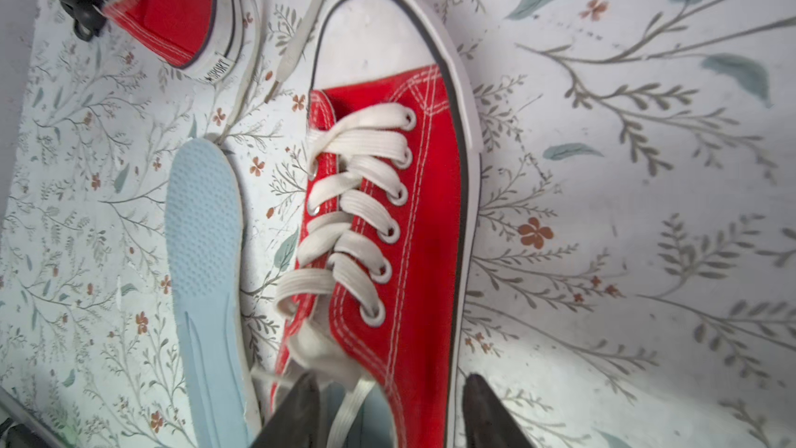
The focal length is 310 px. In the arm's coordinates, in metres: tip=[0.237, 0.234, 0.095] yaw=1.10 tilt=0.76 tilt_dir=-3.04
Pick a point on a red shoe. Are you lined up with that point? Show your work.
Red shoe: at (371, 293)
Where the gripper would land if lowered vertically: (413, 377)
Offset right in the image ≈ -0.010 m
Offset up in the image ≈ 0.027 m
Image right, in the arm's axes = (cos(yaw), sin(yaw)) = (cos(1.10), sin(1.10)) = (0.454, 0.891)
Image up, in the arm's axes = (-sin(yaw), cos(yaw)) = (-0.891, 0.454)
Move = offset right × image right + offset up × image up = -0.010 × (0.454, 0.891) + 0.027 × (-0.891, 0.454) = (-0.029, 0.003) m
Goal = tip + move = (0.237, 0.234) + (-0.029, 0.003) = (0.208, 0.237) m
Distance to move = √((-0.029)² + 0.003²) = 0.029 m
Lined up (within 0.02 m)? 0.029 ≥ 0.02, so no
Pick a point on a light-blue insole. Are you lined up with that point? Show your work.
Light-blue insole: at (202, 219)
Where the gripper would land if lowered vertically: (413, 377)
Offset right in the image ≈ -0.194 m
Offset up in the image ≈ 0.068 m
Image right, in the arm's axes = (cos(yaw), sin(yaw)) = (cos(1.10), sin(1.10)) = (0.454, 0.891)
Image up, in the arm's axes = (-sin(yaw), cos(yaw)) = (-0.891, 0.454)
Move = offset right × image right + offset up × image up = -0.194 × (0.454, 0.891) + 0.068 × (-0.891, 0.454) = (-0.149, -0.142) m
Goal = tip + move = (0.237, 0.234) + (-0.149, -0.142) = (0.088, 0.092) m
Distance to move = √((-0.149)² + (-0.142)²) = 0.206 m
Lined up (within 0.02 m)? 0.206 ≥ 0.02, so no
